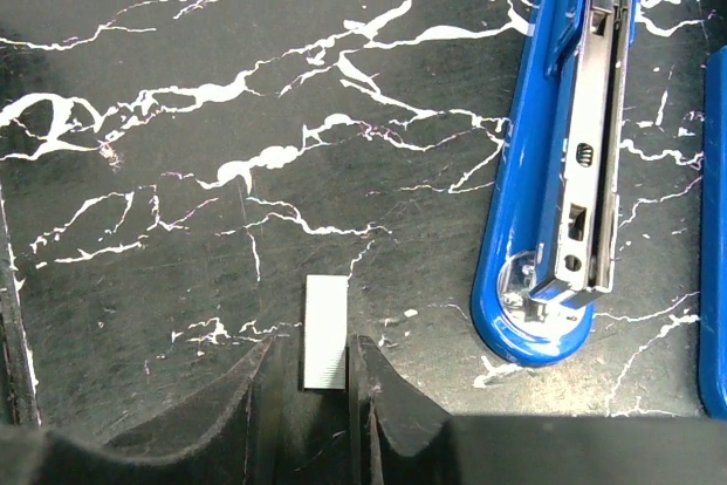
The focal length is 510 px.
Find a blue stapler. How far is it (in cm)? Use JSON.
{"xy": [548, 248], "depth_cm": 14.2}
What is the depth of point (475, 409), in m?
0.153
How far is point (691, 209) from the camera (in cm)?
18.1
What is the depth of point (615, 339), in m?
0.163
